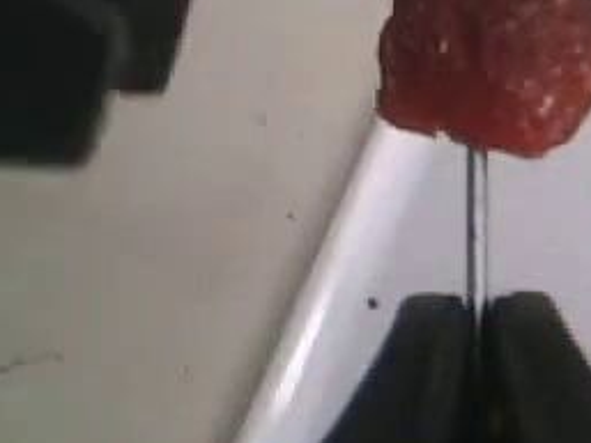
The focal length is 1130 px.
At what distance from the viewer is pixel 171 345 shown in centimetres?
41.6

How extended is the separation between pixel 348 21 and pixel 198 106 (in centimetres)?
7.3

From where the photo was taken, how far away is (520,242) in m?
0.338

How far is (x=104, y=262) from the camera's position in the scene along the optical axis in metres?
0.454

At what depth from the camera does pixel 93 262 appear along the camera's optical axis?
458 mm

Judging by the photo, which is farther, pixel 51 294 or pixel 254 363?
pixel 51 294

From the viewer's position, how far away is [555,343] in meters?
0.103

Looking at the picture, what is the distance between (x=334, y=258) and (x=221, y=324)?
53mm

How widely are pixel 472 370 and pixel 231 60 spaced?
360 millimetres

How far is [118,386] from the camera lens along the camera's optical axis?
42.4 cm

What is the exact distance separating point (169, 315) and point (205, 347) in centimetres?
2.4

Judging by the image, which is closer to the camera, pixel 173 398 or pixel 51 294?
pixel 173 398

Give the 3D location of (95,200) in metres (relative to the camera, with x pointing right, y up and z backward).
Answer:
(-0.078, 0.009, -0.472)

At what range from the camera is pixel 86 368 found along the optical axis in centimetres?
43.8

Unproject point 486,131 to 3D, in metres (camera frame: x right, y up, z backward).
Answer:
(0.019, 0.009, -0.115)

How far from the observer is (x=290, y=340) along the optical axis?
1.218 ft

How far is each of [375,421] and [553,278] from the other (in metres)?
0.244

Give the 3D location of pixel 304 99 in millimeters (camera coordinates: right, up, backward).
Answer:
(3, 45, -420)

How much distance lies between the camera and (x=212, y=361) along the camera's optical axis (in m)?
0.400

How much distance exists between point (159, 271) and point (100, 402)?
0.048 m
